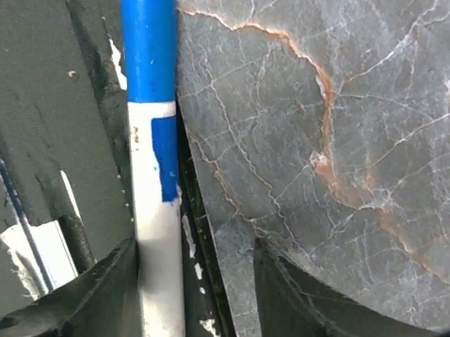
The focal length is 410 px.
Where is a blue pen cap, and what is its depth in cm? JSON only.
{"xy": [148, 6], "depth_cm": 11.5}
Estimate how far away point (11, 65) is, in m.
0.133
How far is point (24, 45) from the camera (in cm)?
13.1
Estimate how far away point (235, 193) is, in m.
0.146
